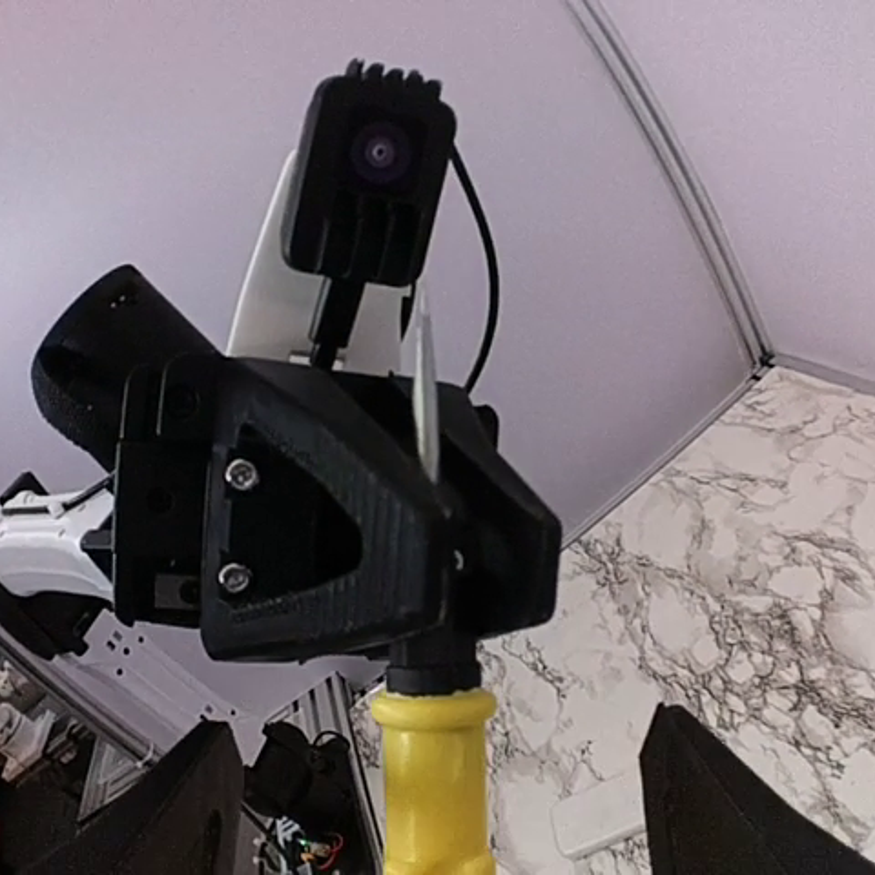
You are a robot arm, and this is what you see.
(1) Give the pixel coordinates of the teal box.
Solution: Not in frame.
(2) Find a yellow handle and give the pixel.
Solution: (436, 775)
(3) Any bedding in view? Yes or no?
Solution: No.
